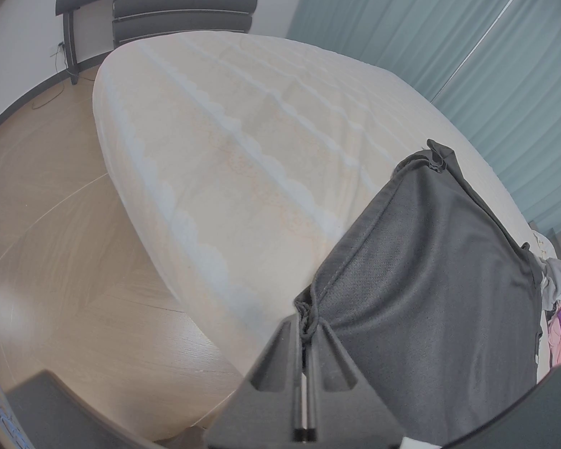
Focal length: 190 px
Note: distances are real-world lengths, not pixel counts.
Prompt: How distant is point column 301, row 216 from point column 453, row 252? Reply in plain English.
Response: Straight-line distance, point column 453, row 252 to point column 301, row 216: 17.0 centimetres.

Prompt: what's the real distance point column 213, row 278 to point column 393, row 198
Use a full sentence.
Response: Measured point to point, point column 213, row 278 and point column 393, row 198 are 16.4 centimetres apart.

Prompt: In this picture, how far from the camera is point column 393, row 198? Use a full sentence.
Response: The estimated depth of point column 393, row 198 from the camera is 15.7 centimetres.

Prompt: point column 213, row 278 or point column 342, row 124 nearer to camera
Use a full sentence.
Response: Weighing point column 213, row 278 against point column 342, row 124 for camera distance, the nearer is point column 213, row 278.

Prompt: dist point column 270, row 88 to point column 342, row 124? Use a full sentence.
Response: Point column 270, row 88 and point column 342, row 124 are 10.0 centimetres apart.

Prompt: Does point column 422, row 91 appear closer to the camera than point column 301, row 216 in this picture? Reply YES or NO.
Response: NO

